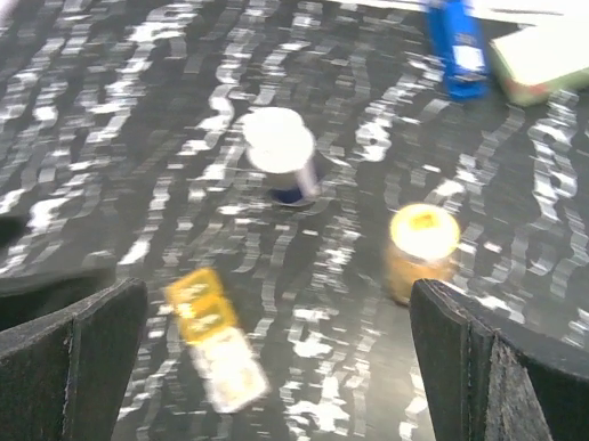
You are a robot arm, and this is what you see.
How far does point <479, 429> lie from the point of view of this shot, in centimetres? About 9.3 centimetres.
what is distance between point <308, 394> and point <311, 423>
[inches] About 0.8 inches.
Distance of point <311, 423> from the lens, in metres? About 0.336 metres.
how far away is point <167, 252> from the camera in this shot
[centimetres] About 42.5 centimetres.
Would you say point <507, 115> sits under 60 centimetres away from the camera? Yes.
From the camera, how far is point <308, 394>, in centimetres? About 34.5 centimetres.
